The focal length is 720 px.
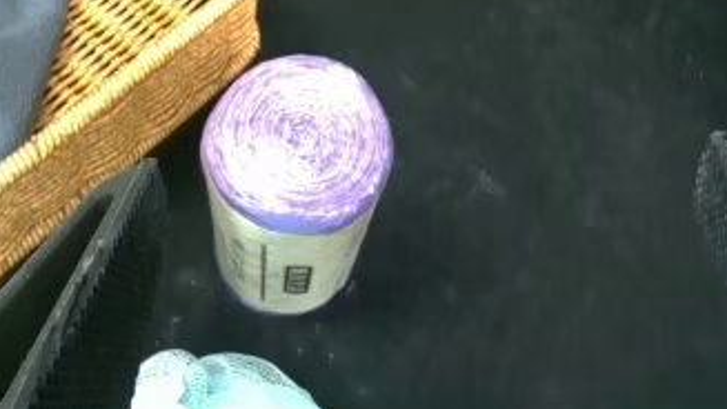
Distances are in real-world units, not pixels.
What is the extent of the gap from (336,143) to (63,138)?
4.37 inches

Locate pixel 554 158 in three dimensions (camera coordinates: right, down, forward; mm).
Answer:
(101, -24, 380)

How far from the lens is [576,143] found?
38.6cm

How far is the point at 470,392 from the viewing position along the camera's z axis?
12.75 inches

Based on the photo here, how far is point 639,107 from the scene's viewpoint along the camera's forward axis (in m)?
0.404

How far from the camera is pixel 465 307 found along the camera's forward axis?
0.338 metres

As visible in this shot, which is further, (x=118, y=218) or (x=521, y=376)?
(x=521, y=376)

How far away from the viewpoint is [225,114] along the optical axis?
23.5 cm

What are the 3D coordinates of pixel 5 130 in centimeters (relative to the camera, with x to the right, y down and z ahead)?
(-15.4, -3.2, 31.0)

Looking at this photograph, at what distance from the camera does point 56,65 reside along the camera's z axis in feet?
1.126

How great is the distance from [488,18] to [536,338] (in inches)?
7.25

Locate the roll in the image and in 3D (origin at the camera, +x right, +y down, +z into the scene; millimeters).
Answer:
[299,201], at (-20, -1, 228)

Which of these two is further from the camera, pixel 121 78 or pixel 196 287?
pixel 196 287

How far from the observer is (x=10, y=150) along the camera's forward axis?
1.014 ft

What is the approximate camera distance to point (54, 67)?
0.342 meters

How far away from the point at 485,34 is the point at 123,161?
0.683 feet

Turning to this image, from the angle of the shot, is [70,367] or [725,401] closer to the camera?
[70,367]

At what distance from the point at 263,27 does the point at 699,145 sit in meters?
0.251
